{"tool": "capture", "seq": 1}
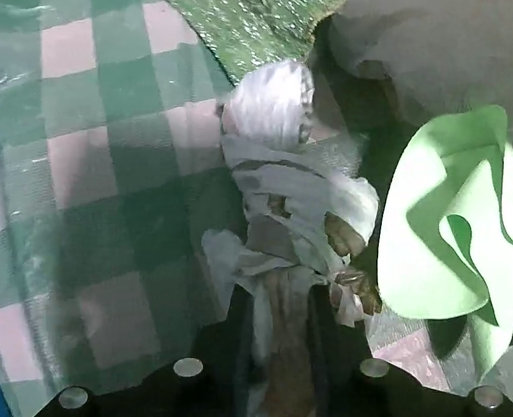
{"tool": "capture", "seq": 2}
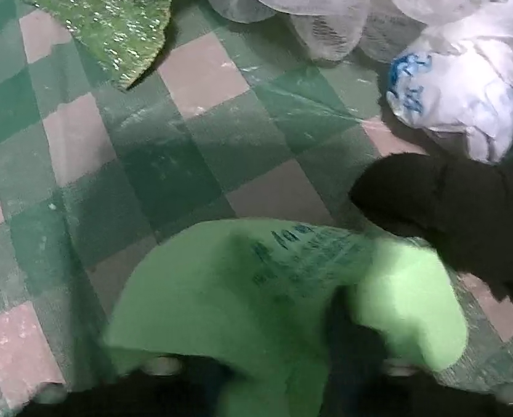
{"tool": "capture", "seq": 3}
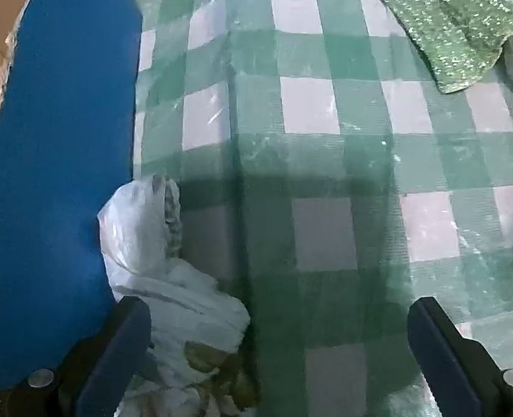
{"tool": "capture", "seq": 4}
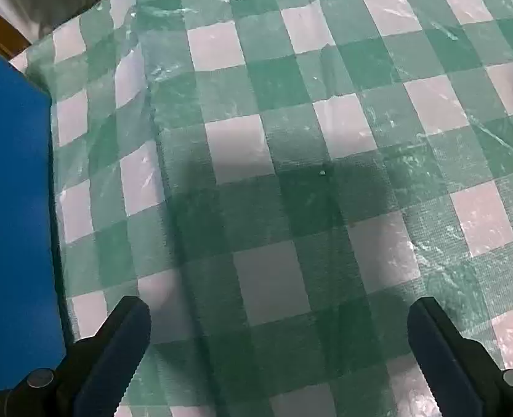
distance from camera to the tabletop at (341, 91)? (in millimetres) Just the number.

199

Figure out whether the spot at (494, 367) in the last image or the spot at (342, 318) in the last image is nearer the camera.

spot at (494, 367) in the last image

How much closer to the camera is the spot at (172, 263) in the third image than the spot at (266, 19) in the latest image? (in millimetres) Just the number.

60

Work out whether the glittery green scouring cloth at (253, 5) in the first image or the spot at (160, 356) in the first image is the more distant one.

glittery green scouring cloth at (253, 5) in the first image

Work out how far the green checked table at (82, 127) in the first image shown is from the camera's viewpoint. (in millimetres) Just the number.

152

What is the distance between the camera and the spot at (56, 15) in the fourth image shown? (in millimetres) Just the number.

570

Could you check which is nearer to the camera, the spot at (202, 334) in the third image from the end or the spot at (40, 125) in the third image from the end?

spot at (202, 334) in the third image from the end

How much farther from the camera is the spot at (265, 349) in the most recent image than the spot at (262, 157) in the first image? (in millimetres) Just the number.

31

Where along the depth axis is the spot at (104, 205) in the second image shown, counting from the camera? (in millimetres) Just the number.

134

